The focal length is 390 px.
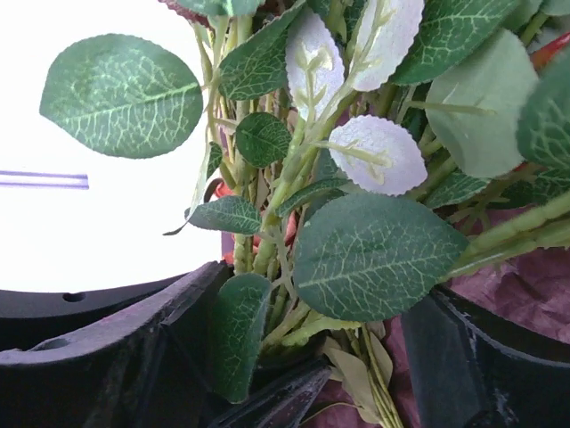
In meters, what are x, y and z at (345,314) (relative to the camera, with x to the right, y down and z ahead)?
(0.017, 0.028, 0.108)

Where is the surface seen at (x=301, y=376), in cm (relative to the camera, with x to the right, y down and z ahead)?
(0.8, 7.2, 17.0)

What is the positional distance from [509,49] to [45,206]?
0.855 m

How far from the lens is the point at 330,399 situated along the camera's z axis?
244 millimetres

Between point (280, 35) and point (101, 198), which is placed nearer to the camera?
point (280, 35)

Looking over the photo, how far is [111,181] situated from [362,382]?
0.604m

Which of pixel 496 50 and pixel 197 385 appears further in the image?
pixel 197 385

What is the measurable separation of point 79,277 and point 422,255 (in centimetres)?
77.9

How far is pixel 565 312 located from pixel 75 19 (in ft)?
2.087

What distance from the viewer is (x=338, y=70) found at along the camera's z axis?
11.2 centimetres

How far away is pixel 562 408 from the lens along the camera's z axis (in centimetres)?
5.0

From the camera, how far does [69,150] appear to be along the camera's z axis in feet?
2.532

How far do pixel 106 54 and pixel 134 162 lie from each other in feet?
1.727

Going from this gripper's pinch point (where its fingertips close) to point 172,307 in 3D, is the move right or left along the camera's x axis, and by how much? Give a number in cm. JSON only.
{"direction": "left", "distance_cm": 3.8}

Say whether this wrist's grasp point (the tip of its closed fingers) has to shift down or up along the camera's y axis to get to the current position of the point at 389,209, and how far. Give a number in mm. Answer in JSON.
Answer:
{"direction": "up", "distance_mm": 23}

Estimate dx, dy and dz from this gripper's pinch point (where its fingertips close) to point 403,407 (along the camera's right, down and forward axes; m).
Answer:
(0.055, 0.084, 0.055)

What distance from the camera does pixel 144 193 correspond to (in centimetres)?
55.2

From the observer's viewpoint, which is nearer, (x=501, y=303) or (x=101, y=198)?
(x=501, y=303)

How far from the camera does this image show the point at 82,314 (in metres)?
0.177

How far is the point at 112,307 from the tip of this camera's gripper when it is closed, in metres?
0.098

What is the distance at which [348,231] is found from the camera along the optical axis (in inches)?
4.23

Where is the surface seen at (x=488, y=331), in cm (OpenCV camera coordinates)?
(4.3, 2.5, 7.8)

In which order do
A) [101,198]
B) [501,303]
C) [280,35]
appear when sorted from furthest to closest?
[101,198] > [501,303] > [280,35]

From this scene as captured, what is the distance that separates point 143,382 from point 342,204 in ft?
0.215

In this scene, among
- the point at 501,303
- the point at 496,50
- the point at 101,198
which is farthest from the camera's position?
the point at 101,198

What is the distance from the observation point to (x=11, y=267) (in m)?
0.698

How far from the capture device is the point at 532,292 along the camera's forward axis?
156mm
